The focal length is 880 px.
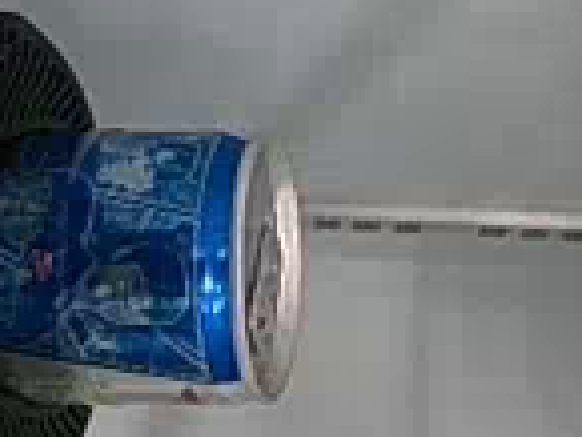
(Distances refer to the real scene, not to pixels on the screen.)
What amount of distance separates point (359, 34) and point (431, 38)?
16 millimetres

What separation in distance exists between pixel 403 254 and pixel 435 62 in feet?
0.410

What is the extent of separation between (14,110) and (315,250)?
0.176 m

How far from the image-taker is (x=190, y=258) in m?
0.148

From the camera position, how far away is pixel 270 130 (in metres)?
0.249

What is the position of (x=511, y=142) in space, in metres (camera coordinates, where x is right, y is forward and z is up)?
(0.061, 0.238, 0.021)

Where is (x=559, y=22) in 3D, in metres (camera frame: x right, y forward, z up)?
(0.058, 0.185, 0.042)

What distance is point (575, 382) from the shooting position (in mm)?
301

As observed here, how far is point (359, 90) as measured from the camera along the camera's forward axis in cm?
22.2

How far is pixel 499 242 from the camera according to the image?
301 mm

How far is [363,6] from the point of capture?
7.43 inches

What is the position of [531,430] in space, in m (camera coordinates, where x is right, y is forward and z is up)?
(0.085, 0.298, -0.075)

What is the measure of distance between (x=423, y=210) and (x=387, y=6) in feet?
0.370

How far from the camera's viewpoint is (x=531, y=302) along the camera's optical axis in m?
0.311

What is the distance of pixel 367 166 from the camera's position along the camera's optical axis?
26.4cm

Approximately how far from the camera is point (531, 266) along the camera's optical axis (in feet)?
1.026

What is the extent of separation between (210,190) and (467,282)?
18.6 cm
